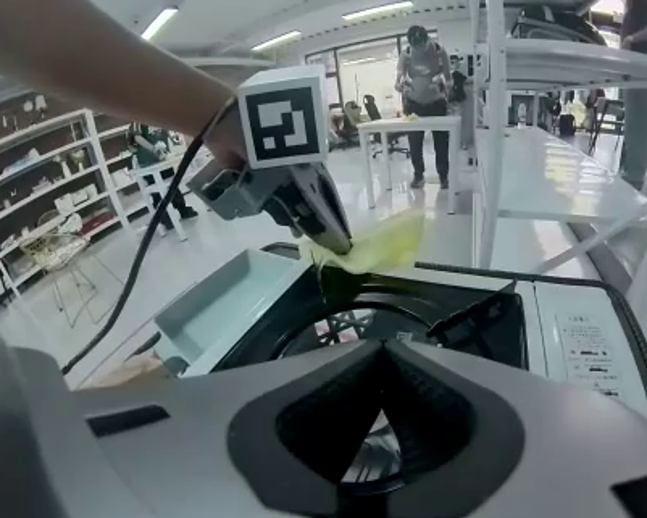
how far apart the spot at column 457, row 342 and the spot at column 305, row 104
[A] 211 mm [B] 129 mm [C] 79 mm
[A] 211 mm
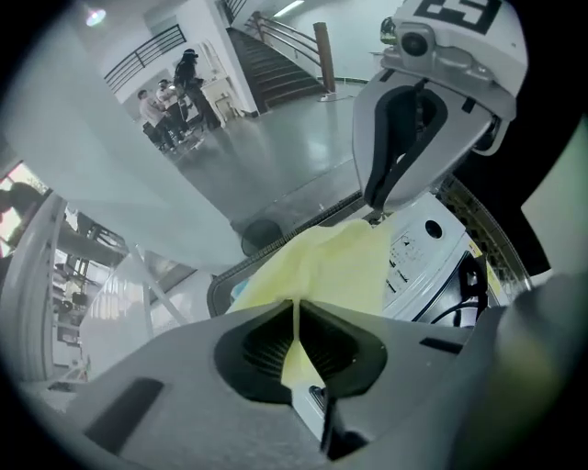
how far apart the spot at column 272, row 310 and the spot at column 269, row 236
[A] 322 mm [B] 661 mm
[B] 661 mm
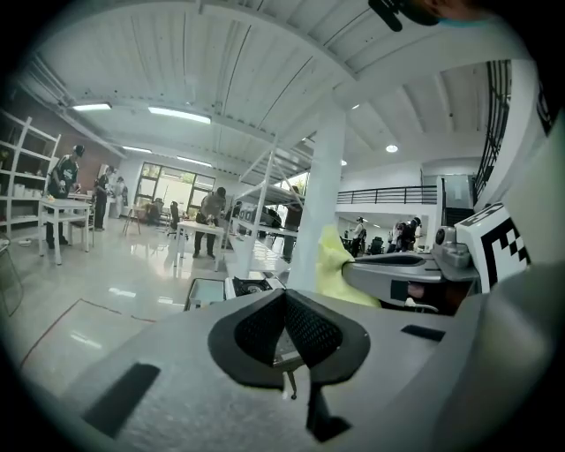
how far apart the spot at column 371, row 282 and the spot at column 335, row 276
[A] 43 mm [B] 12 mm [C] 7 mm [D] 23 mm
[A] 43 mm
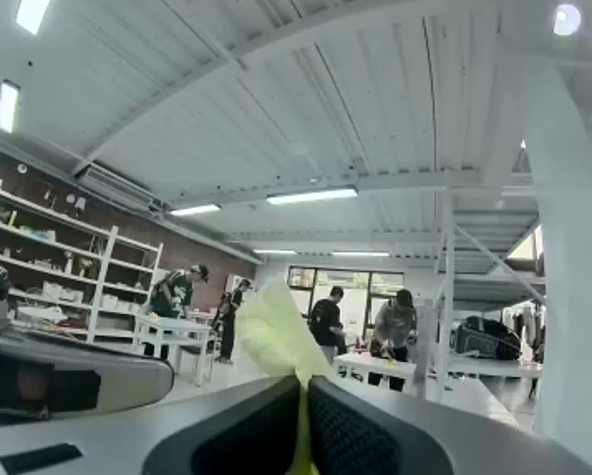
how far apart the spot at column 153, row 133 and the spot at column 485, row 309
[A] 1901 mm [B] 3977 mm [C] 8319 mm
[B] 3977 mm
